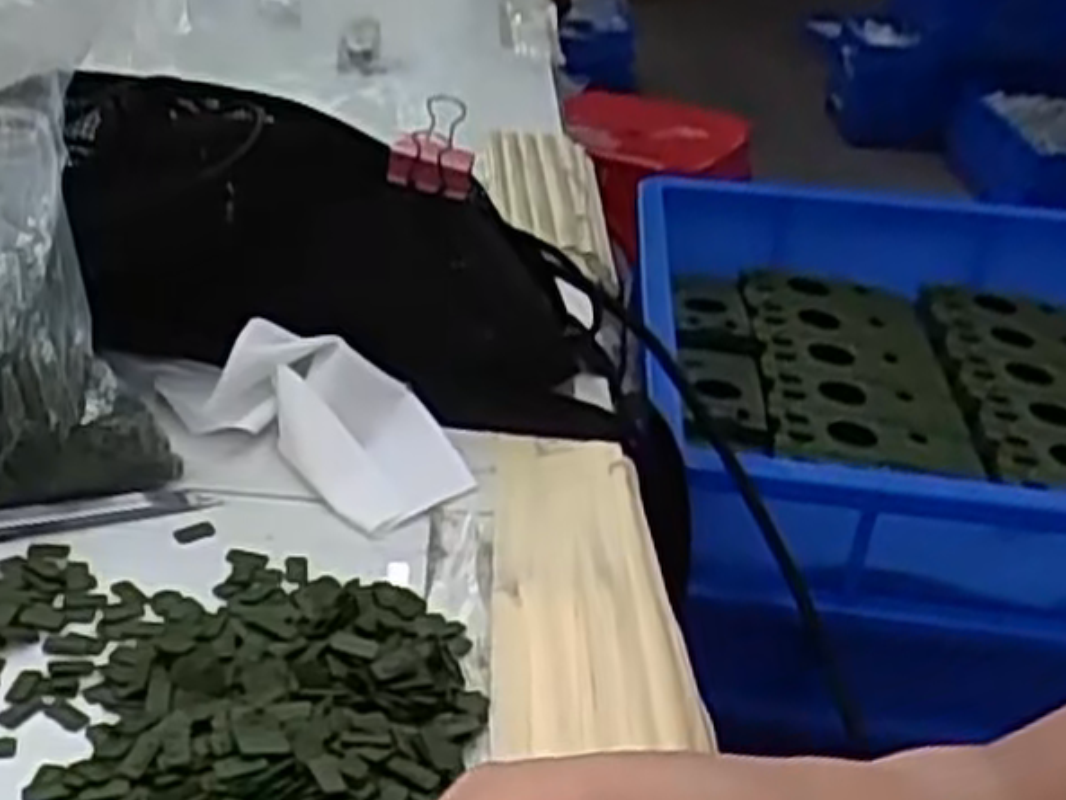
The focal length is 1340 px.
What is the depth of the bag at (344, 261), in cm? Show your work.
Endpoints: (67, 211), (589, 330)
Actual span ≈ 21.9 cm
Span in pixels = √((589 − 67)² + (330 − 211)²) = 535 px
Depth = focal length × actual span ÷ span in pixels = 1340 × 21.9 ÷ 535 = 54.9 cm
